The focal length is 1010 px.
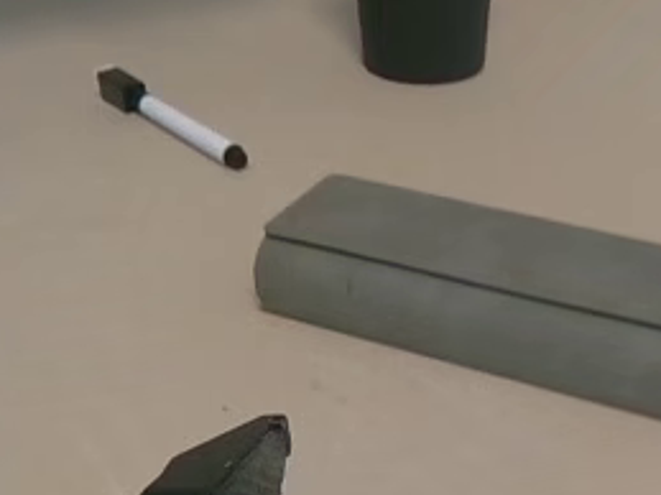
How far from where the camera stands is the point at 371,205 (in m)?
0.337

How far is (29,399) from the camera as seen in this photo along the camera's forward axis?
30.6 centimetres

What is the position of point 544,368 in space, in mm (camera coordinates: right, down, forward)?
(63, 35, 289)

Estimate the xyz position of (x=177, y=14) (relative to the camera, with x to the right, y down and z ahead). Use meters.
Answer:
(-0.084, -0.131, 0.621)

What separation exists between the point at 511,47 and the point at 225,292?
0.914ft

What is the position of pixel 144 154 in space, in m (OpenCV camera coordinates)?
(-0.076, -0.038, 0.451)

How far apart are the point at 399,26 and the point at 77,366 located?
0.835ft

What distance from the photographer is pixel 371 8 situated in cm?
50.8

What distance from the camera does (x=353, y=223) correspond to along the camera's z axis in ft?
1.078

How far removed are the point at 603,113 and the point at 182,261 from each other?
8.69 inches

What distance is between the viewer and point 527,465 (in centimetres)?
26.6

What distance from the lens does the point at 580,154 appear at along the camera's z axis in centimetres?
43.7

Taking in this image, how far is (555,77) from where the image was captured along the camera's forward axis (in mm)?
520

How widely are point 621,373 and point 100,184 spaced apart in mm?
237

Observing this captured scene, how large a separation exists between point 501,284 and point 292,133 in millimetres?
195

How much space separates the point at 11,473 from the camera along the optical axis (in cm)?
27.8

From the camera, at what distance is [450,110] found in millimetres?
483
